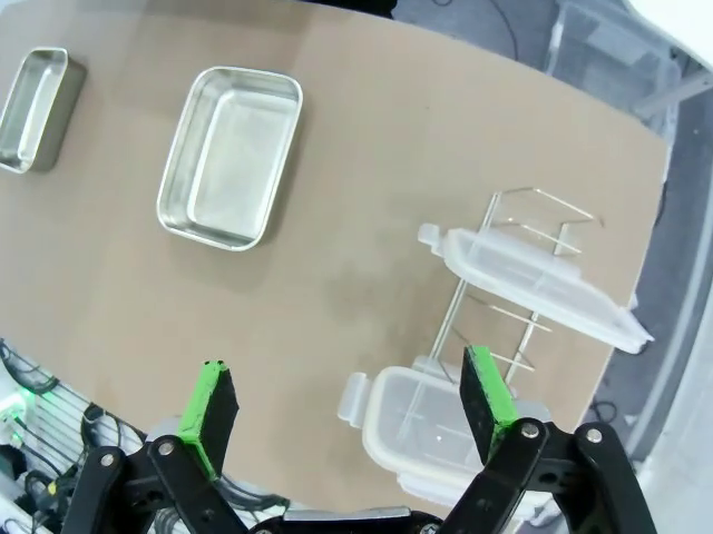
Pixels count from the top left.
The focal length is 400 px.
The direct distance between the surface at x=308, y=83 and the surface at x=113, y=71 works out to 30.2 cm.
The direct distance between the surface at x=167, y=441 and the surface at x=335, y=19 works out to 48.5 cm.
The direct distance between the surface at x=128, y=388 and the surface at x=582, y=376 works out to 57.0 cm.
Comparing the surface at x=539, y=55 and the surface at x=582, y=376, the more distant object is the surface at x=539, y=55.
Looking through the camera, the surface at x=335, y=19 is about 42.3 cm away.
